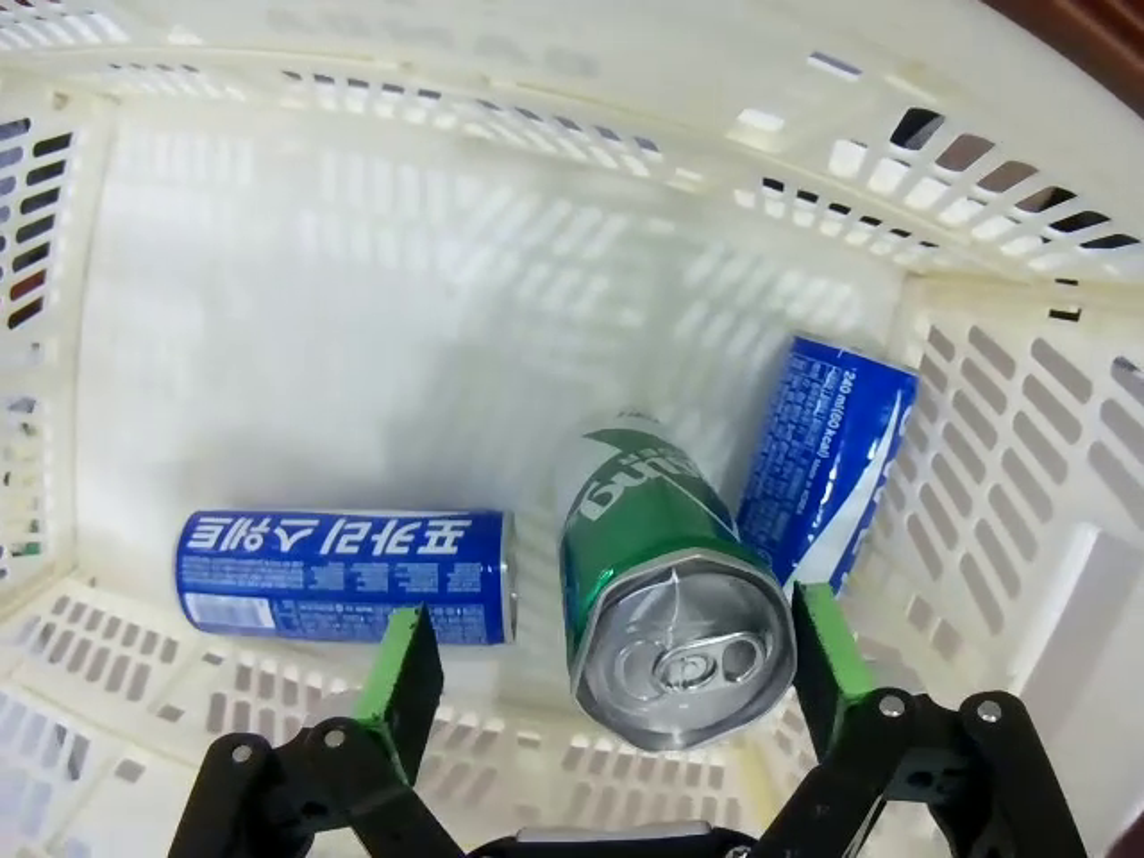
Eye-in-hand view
In reality, the green can located at [662, 580] is 46 mm wide.
Seen from the camera, of the blue can located at [344, 576] and the green can located at [662, 580] the further one is the blue can.
